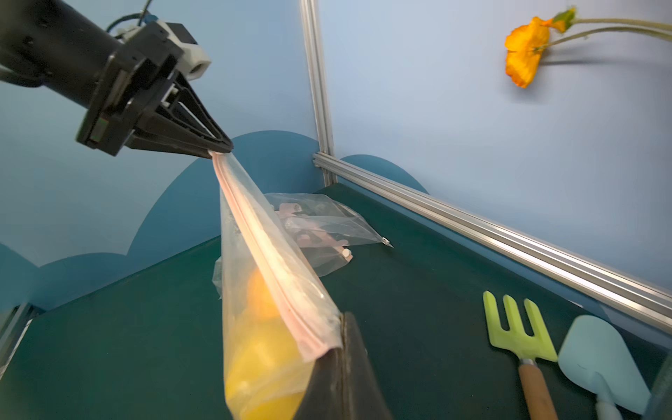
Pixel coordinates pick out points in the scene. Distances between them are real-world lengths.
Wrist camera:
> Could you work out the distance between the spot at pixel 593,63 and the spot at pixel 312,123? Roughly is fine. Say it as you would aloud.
fifty-nine centimetres
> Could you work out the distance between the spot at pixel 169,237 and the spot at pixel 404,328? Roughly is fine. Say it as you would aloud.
fifty-six centimetres
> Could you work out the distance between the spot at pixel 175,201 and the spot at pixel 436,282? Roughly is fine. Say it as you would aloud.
fifty-nine centimetres
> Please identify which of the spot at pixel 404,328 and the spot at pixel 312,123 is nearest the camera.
the spot at pixel 404,328
